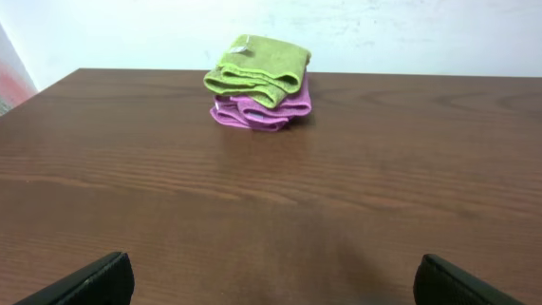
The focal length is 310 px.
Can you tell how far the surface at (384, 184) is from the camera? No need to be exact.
34 centimetres
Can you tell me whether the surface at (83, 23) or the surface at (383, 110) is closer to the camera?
the surface at (383, 110)
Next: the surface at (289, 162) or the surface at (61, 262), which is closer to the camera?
the surface at (61, 262)
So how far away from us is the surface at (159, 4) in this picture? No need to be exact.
60 centimetres
